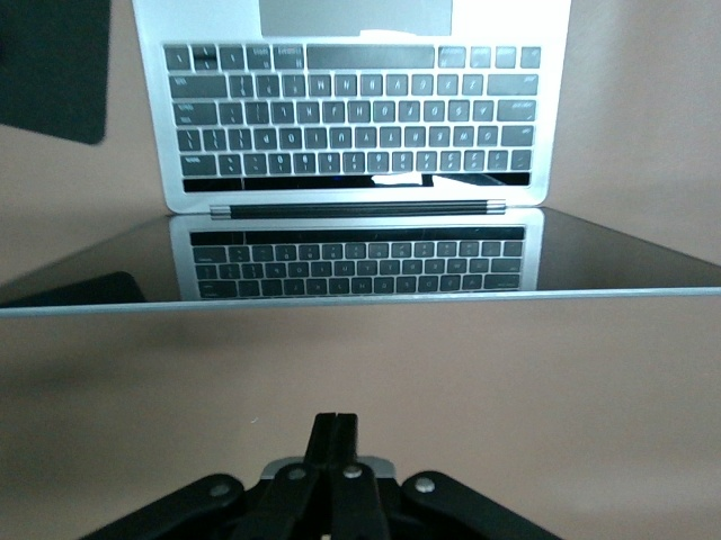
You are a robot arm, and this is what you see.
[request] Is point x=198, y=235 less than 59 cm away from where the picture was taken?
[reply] Yes.
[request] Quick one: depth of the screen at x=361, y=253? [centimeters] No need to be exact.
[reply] Estimated at 23 cm.
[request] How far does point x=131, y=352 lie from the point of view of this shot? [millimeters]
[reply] Somewhere near 382 mm.
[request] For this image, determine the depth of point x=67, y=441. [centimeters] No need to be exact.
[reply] That's 41 cm.
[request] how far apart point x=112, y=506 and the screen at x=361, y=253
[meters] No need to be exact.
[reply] That's roughly 0.41 m.
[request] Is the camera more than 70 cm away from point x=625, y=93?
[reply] No.
